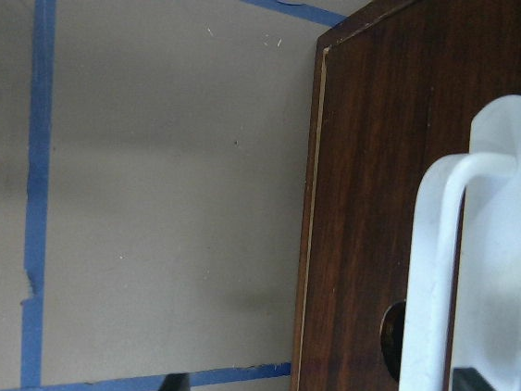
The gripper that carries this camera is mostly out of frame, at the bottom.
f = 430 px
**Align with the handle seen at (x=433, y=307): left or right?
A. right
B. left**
A.

